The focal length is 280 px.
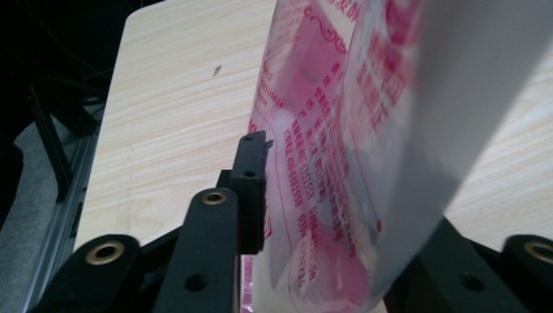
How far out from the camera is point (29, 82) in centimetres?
103.4

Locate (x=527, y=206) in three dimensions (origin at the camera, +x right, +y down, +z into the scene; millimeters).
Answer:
(125, 25, 140)

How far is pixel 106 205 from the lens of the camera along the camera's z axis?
19.2 cm

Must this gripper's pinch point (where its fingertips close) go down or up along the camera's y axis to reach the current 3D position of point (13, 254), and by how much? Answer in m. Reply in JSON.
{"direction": "down", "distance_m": 0.361}

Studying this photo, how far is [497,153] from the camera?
0.527 ft

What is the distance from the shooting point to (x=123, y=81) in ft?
0.942

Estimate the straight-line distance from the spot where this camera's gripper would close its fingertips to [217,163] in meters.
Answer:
0.097

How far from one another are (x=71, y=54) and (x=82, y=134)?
0.373 metres

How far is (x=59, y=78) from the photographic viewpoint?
110.0cm

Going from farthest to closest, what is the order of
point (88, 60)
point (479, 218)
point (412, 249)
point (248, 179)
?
point (88, 60), point (479, 218), point (248, 179), point (412, 249)

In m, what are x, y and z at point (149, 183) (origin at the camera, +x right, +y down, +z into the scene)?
(-0.089, 0.018, 0.197)

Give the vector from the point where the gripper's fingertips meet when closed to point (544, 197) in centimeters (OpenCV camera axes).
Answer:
(12.5, 1.3, 2.8)

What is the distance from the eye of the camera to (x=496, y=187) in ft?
0.489

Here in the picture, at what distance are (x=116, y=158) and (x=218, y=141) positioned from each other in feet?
0.272

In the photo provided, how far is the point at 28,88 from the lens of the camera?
3.395 feet

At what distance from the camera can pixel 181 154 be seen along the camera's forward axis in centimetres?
20.8

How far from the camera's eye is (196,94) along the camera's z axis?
24.9cm

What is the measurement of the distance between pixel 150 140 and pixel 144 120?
2.8 cm

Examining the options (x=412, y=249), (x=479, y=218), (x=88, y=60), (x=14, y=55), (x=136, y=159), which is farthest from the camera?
(x=88, y=60)

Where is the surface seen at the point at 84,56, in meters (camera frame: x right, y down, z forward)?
(-0.791, -0.412, 1.156)

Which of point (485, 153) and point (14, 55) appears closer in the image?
point (485, 153)

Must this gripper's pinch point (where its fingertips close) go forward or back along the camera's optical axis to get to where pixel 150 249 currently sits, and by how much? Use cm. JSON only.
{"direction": "back", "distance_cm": 4.9}

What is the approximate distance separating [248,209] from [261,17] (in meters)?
0.284

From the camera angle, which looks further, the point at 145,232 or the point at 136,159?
the point at 136,159

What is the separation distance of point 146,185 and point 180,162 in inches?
1.09

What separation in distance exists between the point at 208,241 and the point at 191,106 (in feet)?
0.652

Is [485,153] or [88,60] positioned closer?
[485,153]
